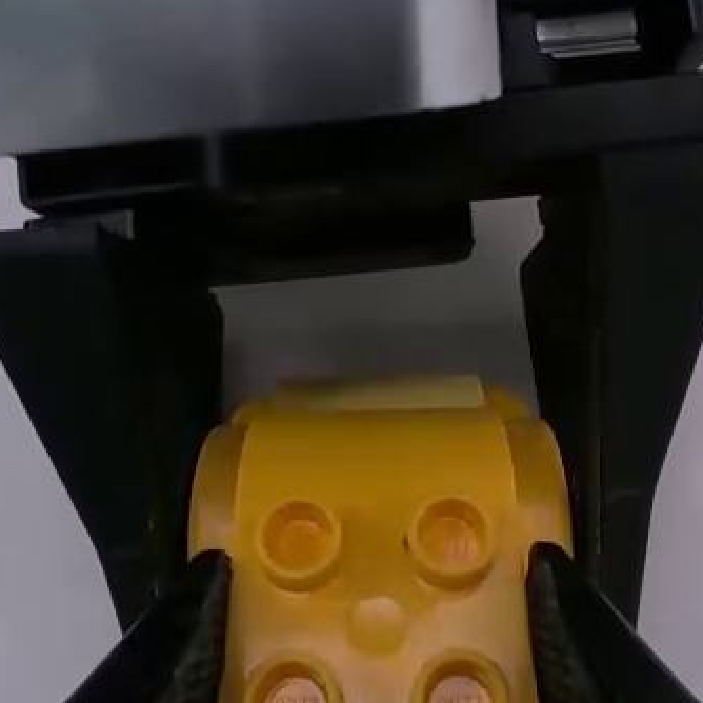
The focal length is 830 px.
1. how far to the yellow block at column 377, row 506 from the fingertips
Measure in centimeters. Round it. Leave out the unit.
1
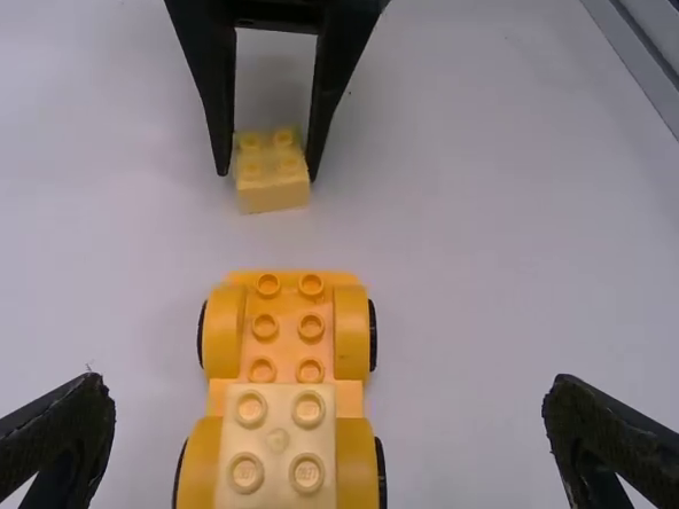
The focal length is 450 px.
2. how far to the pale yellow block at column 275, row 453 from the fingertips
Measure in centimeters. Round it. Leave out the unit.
4
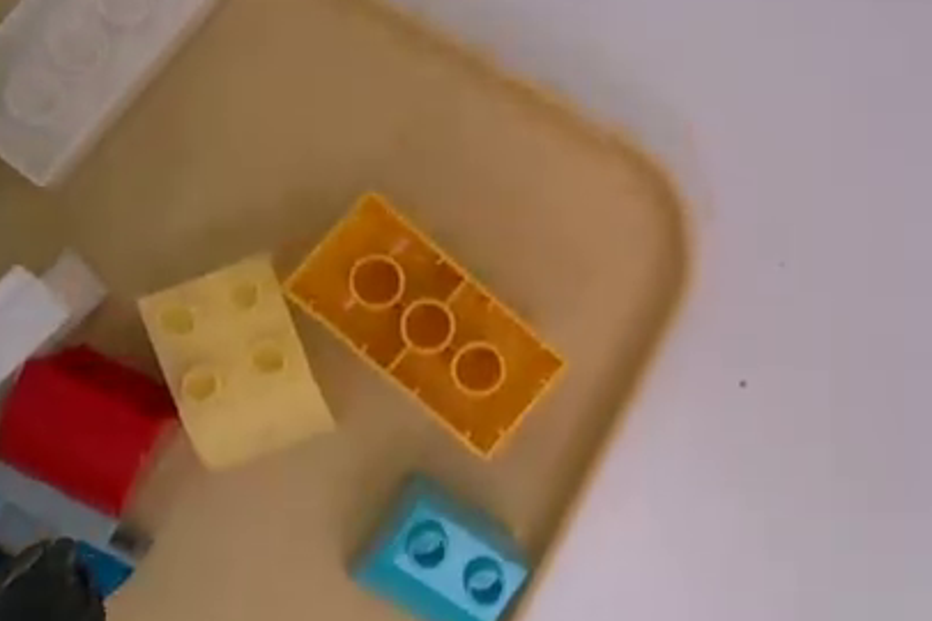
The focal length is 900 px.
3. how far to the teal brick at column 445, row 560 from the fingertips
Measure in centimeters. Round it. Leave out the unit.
12
